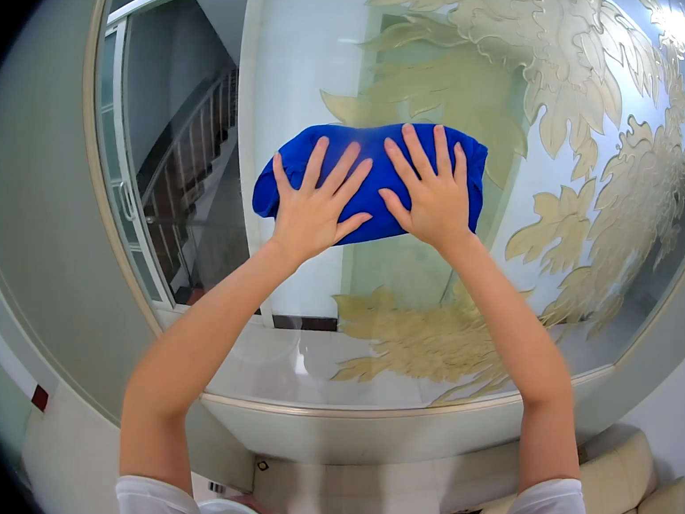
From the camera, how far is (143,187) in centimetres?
167.4

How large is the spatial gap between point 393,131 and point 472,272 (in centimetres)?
19.1

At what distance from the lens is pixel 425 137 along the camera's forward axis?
0.28 meters

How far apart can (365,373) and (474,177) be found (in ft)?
1.61

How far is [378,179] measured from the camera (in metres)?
0.32

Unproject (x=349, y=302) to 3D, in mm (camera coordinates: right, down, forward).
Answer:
(37, 244, 1450)

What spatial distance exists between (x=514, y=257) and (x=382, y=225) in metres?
0.25

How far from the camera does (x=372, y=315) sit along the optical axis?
4.643 feet

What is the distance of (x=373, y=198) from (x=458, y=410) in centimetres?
78.5

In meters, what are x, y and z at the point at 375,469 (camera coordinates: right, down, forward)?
(0.138, 1.138, 1.136)

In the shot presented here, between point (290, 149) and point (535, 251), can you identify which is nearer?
point (290, 149)

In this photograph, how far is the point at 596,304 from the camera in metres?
0.47

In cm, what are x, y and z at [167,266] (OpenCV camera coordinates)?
(-157.2, 8.4, 209.2)

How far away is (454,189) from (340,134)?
0.15 m

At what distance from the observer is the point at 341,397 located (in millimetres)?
1544

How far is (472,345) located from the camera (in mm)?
536

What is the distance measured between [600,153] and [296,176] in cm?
47.3

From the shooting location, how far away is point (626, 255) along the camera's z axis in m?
0.37

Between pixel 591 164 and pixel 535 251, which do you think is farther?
pixel 535 251

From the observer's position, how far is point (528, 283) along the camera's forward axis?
0.42m
